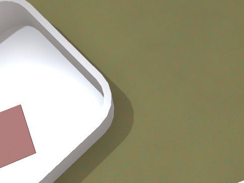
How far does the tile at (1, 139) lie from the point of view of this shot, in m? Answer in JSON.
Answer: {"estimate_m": 0.305}
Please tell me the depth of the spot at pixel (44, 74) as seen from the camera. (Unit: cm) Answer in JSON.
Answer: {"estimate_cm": 33.0}
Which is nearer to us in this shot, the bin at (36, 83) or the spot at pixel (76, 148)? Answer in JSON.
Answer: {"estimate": "spot at pixel (76, 148)"}
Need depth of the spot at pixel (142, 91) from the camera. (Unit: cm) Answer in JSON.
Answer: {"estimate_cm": 32.4}
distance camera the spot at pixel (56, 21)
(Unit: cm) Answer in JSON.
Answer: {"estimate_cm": 35.5}
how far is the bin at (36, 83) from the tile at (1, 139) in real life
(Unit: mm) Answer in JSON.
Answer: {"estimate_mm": 73}
